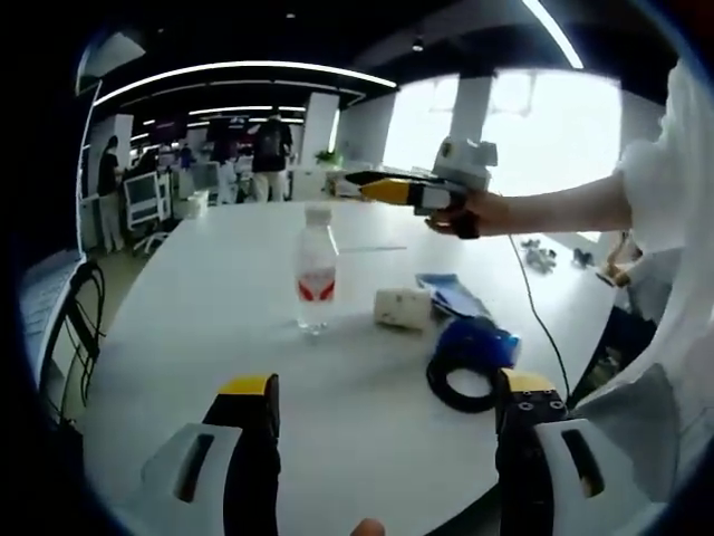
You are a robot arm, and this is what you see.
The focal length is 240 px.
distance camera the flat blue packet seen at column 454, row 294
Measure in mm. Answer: 468
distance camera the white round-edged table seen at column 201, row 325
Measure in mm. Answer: 282
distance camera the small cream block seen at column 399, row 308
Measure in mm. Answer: 346
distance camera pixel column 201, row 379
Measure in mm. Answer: 207
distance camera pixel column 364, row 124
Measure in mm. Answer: 4713
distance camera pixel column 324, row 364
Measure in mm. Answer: 282
